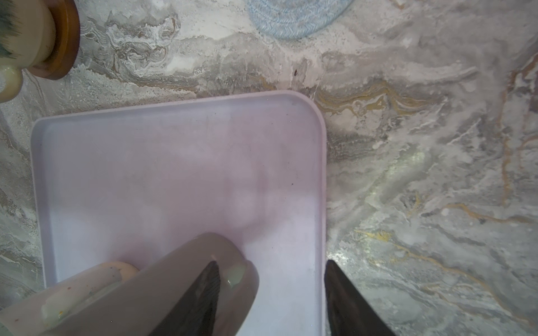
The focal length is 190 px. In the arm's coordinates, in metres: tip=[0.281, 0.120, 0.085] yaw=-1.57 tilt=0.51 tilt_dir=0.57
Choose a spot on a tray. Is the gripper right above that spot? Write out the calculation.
Tray: at (148, 176)
Where the gripper would land: (294, 224)
Gap right in the picture ≈ -0.163 m
Gap up in the picture ≈ 0.033 m
Picture right, in the arm's axes = (cos(yaw), sin(yaw)) = (cos(-1.57), sin(-1.57)) = (0.001, -1.000)
Picture up, in the arm's axes = (-sin(yaw), cos(yaw)) = (1.000, 0.001)
Move = gap right · picture right + gap up · picture up = -0.163 · (0.001, -1.000) + 0.033 · (1.000, 0.001) = (0.033, 0.163) m
Goal = tip + move = (0.281, 0.120) + (0.033, 0.163) = (0.314, 0.283) m
Distance to move = √(0.033² + 0.163²) = 0.166 m
Lined up (within 0.02 m)? 0.166 ≥ 0.02, so no
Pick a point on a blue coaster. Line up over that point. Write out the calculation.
Blue coaster: at (286, 19)
Where the gripper would land: (294, 224)
Gap right in the picture ≈ -0.006 m
Gap up in the picture ≈ 0.157 m
Picture right, in the arm's axes = (cos(yaw), sin(yaw)) = (cos(-1.57), sin(-1.57)) = (0.001, -1.000)
Picture up, in the arm's axes = (-sin(yaw), cos(yaw)) = (1.000, 0.001)
Move = gap right · picture right + gap up · picture up = -0.006 · (0.001, -1.000) + 0.157 · (1.000, 0.001) = (0.157, 0.006) m
Goal = tip + move = (0.281, 0.120) + (0.157, 0.006) = (0.438, 0.126) m
Distance to move = √(0.157² + 0.006²) = 0.157 m
Lined up to begin with (within 0.02 m)? 0.157 ≥ 0.02, so no
